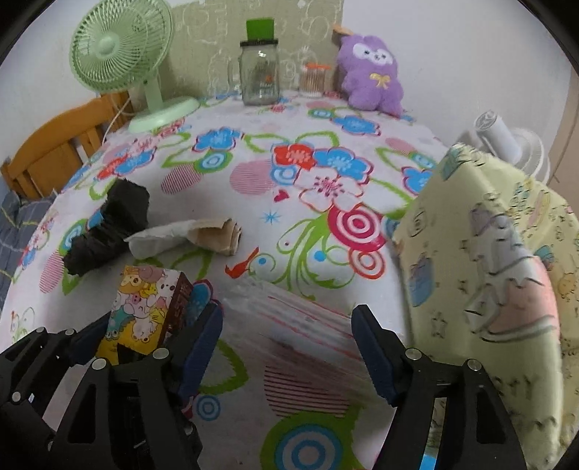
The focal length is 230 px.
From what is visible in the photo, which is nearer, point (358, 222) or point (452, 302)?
point (452, 302)

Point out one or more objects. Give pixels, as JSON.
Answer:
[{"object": "yellow-green cartoon fabric bin", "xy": [490, 255]}]

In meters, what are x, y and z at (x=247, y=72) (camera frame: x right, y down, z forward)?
(-0.075, -0.301, 0.336)

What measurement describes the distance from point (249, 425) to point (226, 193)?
191mm

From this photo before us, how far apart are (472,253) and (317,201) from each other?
0.145m

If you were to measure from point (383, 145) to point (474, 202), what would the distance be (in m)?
0.249

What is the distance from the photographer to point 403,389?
0.053 metres

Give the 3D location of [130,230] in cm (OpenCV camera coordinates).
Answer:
(-13.5, -0.6, 15.9)

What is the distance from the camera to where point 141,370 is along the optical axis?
2.33 inches

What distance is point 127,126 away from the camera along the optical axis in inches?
15.85

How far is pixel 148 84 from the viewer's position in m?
0.326

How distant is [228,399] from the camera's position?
0.099m

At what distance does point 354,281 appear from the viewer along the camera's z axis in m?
0.150

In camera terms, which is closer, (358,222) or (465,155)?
(465,155)

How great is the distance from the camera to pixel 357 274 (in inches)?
6.04

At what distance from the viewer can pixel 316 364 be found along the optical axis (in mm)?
114

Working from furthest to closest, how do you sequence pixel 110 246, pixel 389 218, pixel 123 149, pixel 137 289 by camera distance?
1. pixel 123 149
2. pixel 389 218
3. pixel 110 246
4. pixel 137 289

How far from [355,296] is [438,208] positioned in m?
0.078
